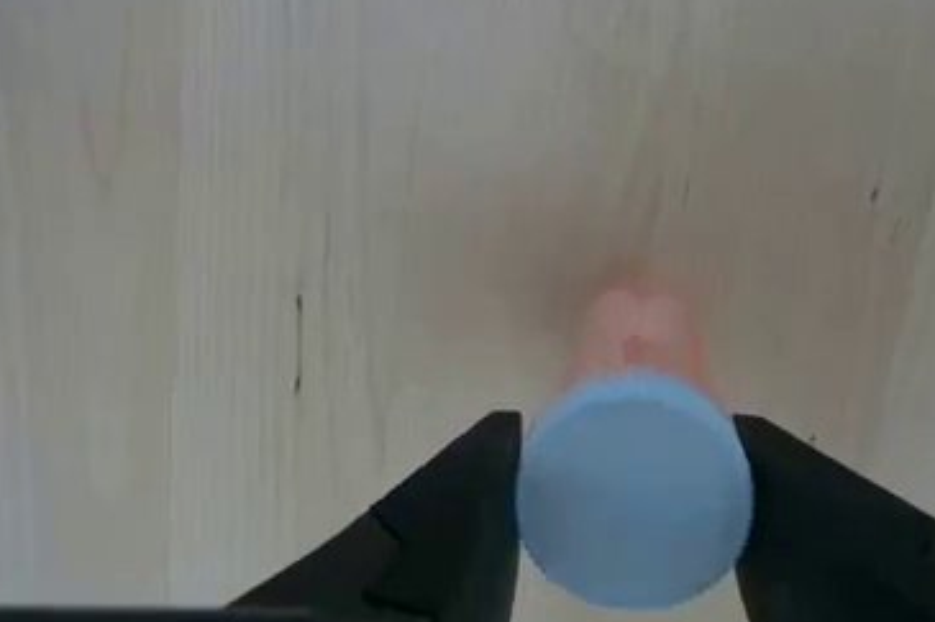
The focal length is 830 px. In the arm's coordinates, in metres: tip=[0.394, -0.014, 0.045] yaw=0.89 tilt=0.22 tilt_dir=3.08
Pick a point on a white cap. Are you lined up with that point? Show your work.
White cap: pixel (636, 487)
Going straight down, the gripper lands at: (630, 456)
Gap right in the picture ~ 0.002 m
Gap up in the picture ~ 0.003 m
Picture right, in the arm's axes = (cos(yaw), sin(yaw)) = (cos(0.89), sin(0.89)) = (0.629, 0.777)
Picture up, in the arm's axes = (-sin(yaw), cos(yaw)) = (-0.777, 0.629)
Move = gap right * picture right + gap up * picture up = 0.002 * (0.629, 0.777) + 0.003 * (-0.777, 0.629) = (-0.001, 0.003) m
Target = tip + move = (0.394, -0.014) + (-0.001, 0.003) = (0.393, -0.011) m
Distance to move = sqrt((-0.001)**2 + 0.003**2) = 0.003 m
Lined up (within 0.02 m)? 0.003 < 0.02, so yes
